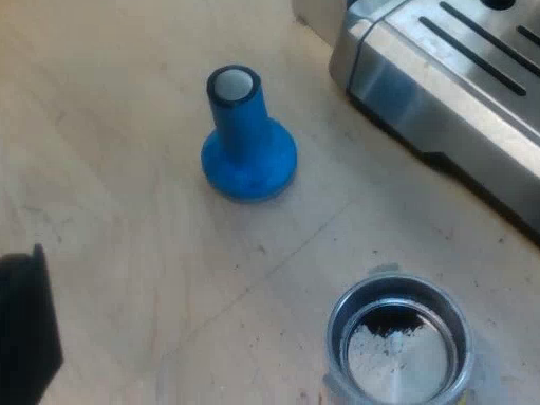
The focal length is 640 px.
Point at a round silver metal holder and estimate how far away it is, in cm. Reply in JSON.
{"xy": [398, 344], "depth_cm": 28.2}
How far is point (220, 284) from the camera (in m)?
0.311
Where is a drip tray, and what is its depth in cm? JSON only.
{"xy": [500, 69], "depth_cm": 30.9}
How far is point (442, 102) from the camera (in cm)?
30.6
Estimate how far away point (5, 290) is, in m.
0.087
